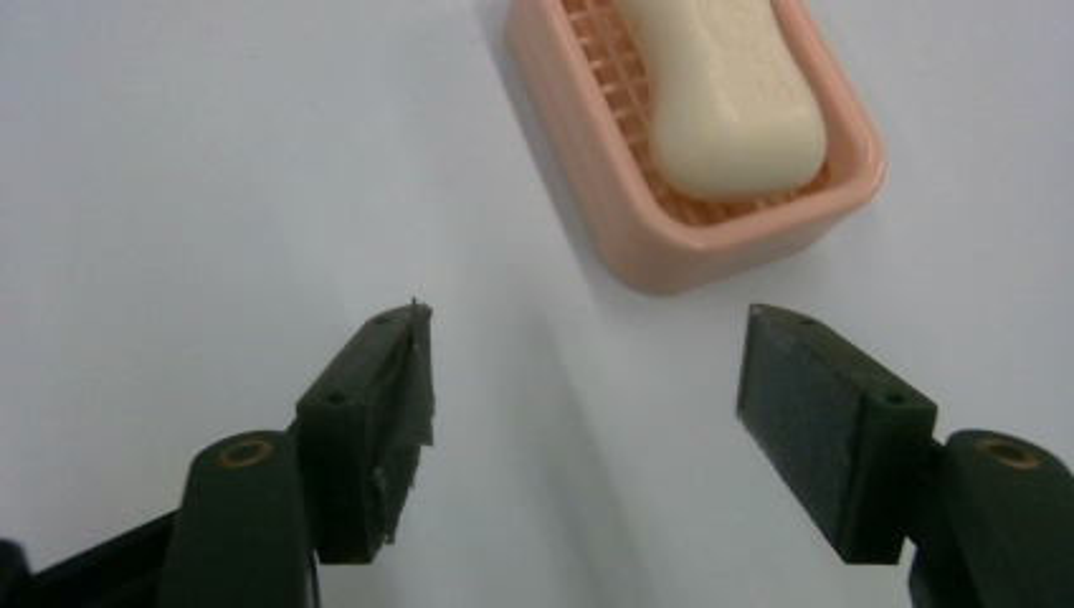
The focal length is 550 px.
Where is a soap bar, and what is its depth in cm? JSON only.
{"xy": [735, 120], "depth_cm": 14.1}
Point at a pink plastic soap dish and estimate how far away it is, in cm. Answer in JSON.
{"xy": [677, 241], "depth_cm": 14.4}
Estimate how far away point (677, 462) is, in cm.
16.1
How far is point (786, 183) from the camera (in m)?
0.147
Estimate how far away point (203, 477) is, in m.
0.061
